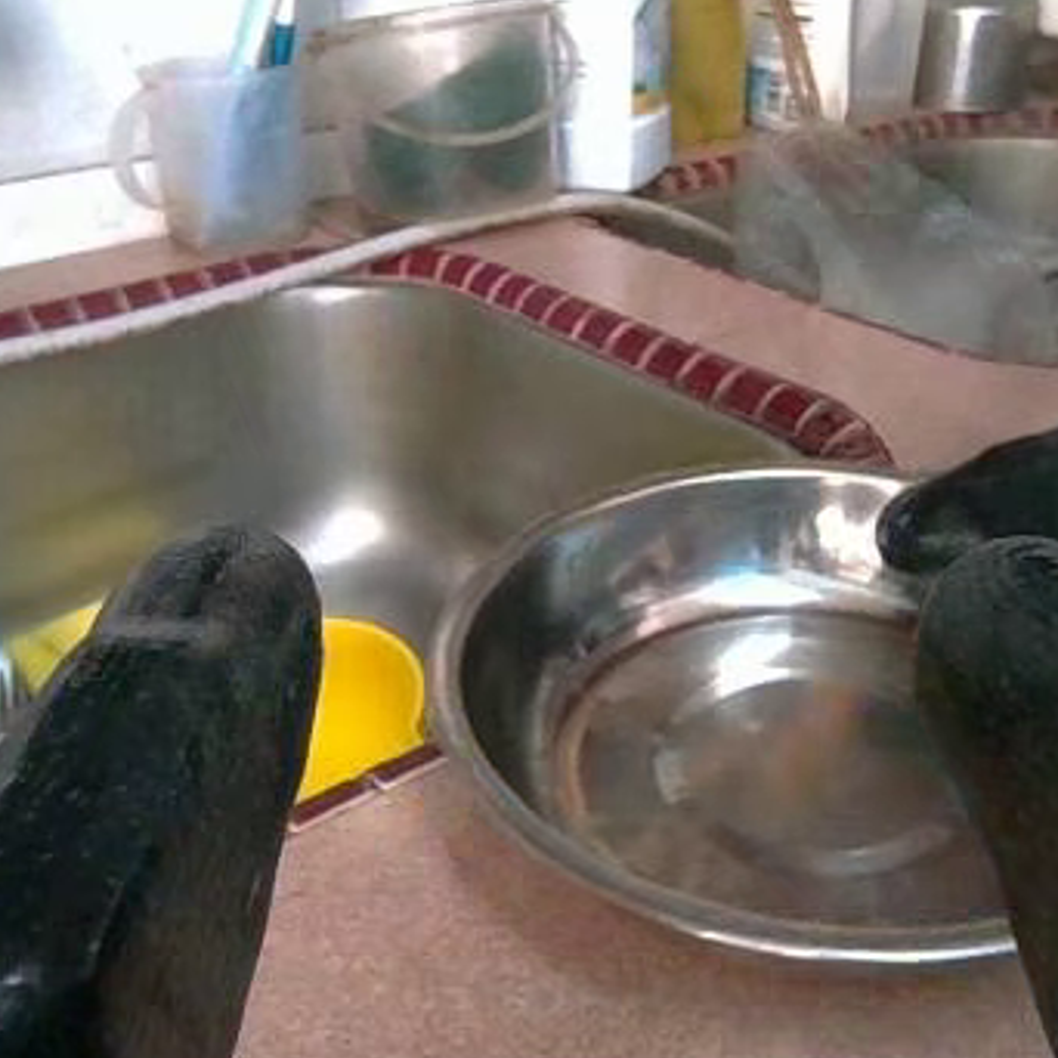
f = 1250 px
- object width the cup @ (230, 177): 9.0 centimetres.
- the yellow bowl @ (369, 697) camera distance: 44.4 centimetres.
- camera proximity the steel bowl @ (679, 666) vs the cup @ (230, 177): The steel bowl.
